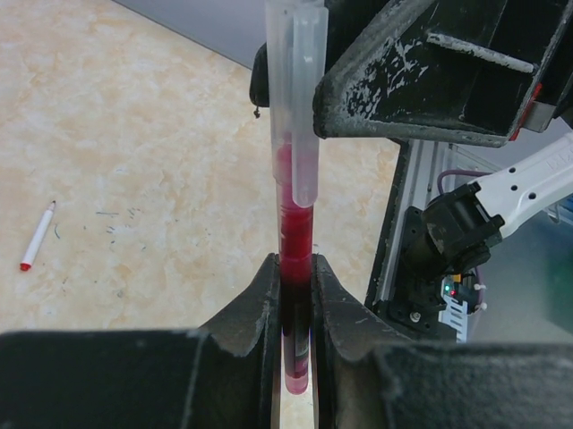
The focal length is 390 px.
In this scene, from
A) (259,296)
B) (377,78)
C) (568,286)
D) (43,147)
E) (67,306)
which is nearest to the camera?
(377,78)

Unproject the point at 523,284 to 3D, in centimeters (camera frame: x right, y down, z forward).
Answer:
(37.1, 11.0, 59.1)

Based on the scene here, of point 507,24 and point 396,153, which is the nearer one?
point 507,24

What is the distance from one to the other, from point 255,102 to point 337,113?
0.02 m

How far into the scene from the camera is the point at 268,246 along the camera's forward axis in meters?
0.50

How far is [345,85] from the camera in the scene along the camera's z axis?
7.6 centimetres

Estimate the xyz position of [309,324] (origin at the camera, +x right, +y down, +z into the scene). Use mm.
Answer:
(7, 35, 122)

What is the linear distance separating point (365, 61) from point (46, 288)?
0.42m

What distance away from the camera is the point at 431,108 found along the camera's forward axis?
0.342ft

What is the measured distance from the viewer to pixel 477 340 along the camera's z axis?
20.09 inches

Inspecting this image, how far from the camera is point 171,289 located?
43.2 cm

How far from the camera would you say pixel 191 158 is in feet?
1.77

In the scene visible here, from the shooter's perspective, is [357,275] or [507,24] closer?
[507,24]

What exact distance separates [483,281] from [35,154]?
633 mm

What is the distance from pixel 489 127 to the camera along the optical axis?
0.385 ft

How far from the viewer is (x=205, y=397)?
0.04 meters

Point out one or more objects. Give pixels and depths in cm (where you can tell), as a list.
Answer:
- clear pen cap (297, 81)
- maroon-red pen (295, 241): 10.4 cm

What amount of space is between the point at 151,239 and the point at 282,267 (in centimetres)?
37.9
